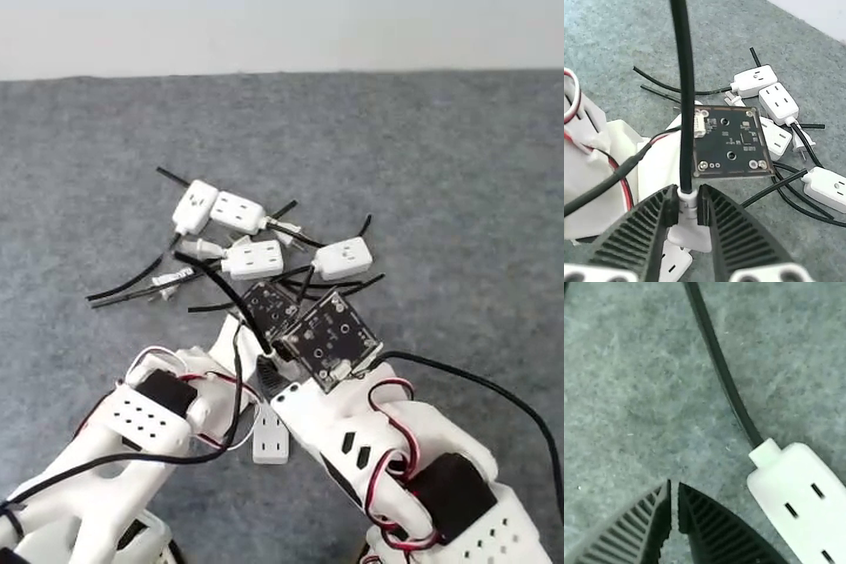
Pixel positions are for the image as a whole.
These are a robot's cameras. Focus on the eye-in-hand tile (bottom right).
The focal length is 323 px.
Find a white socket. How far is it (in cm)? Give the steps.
Pixel: (814, 511)
Opposite edges: (777, 530), (840, 482)
Span in the image = sqrt((840 - 777)^2 + (530 - 482)^2) = 79 px
Physical span ≈ 3.0 cm
Distance from the camera = focal length * physical span / span in the image = 323 * 3.0 / 79 = 12.3 cm
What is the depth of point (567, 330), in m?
0.147
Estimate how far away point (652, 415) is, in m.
0.146
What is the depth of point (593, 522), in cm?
14.8
